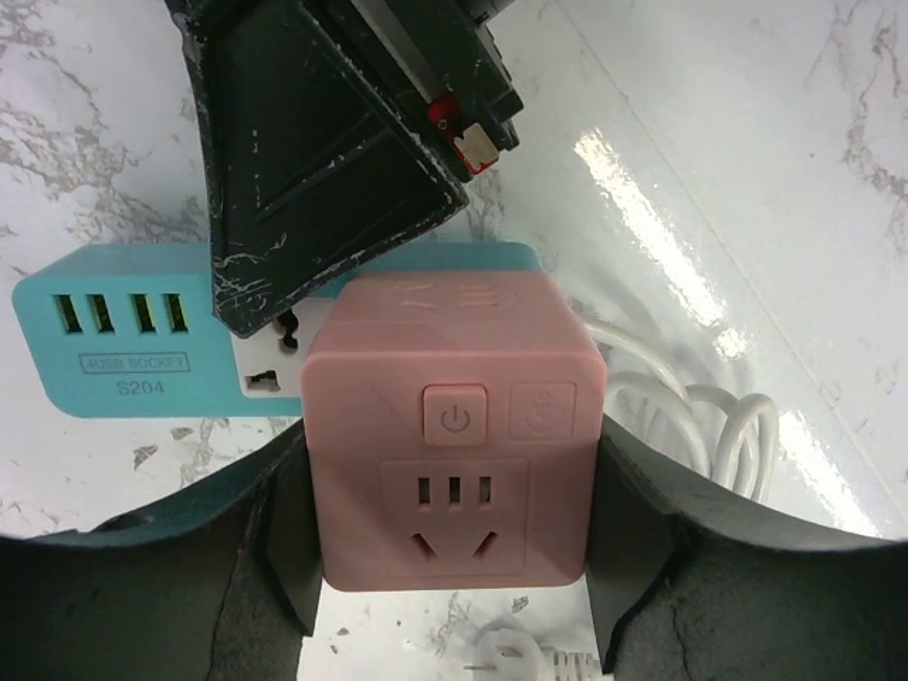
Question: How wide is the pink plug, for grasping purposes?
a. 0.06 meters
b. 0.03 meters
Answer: a

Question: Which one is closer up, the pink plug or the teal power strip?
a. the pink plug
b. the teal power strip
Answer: a

